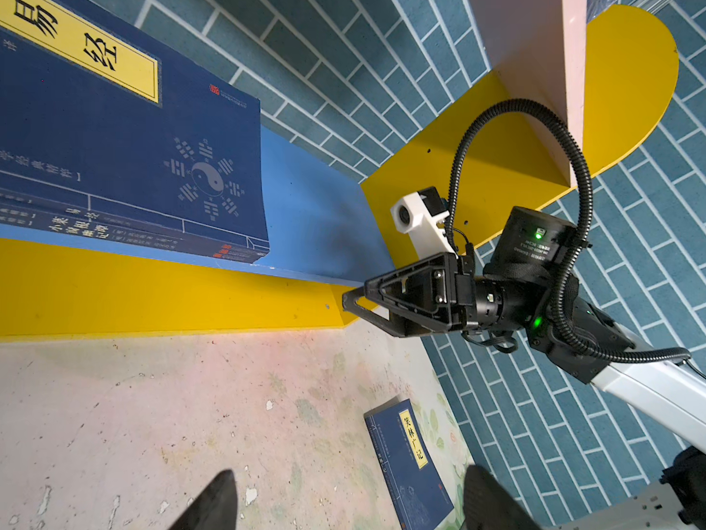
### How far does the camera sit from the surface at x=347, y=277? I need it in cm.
39.8 centimeters

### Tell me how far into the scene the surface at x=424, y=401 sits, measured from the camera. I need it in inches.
27.5 inches

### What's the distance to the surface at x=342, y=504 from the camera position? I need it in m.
0.402 meters

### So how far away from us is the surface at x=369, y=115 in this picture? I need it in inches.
26.4 inches

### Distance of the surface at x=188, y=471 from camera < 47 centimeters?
yes

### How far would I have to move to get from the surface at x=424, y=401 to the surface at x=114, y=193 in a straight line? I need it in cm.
67.4 centimeters

